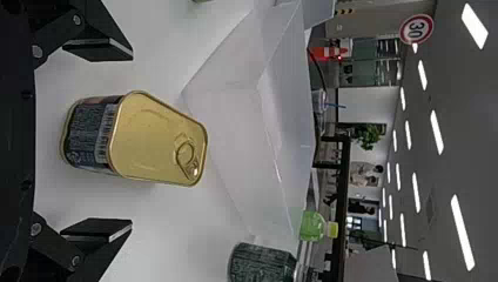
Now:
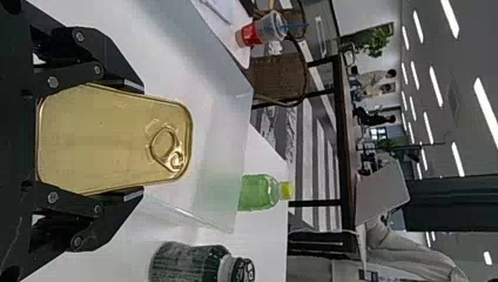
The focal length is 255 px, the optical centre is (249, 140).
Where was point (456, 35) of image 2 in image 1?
[440, 152]
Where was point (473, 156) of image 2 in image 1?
[443, 270]
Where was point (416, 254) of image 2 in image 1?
out of view
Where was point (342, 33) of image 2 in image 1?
[340, 120]
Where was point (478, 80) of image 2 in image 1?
[455, 197]
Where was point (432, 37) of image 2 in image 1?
[420, 147]
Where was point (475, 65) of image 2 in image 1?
[453, 183]
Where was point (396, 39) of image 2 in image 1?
[387, 139]
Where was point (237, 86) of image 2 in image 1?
[306, 138]
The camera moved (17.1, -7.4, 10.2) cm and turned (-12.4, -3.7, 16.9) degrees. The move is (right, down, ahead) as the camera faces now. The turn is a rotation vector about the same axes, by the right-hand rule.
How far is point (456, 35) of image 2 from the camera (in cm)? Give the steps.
Match in image 1: (440, 152)
Lens distortion: small
Corrected for the turn = (440, 152) rotated by (12.4, 3.7, -16.9) degrees = (461, 32)
Disparity in x = 461 - 456 = 5 px, too small to triangulate
Depth: about 436.5 cm
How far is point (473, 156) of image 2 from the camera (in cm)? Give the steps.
Match in image 1: (443, 270)
Lens distortion: small
Corrected for the turn = (443, 270) rotated by (12.4, 3.7, -16.9) degrees = (479, 150)
Disparity in x = 479 - 473 = 6 px, too small to triangulate
Depth: about 393.0 cm
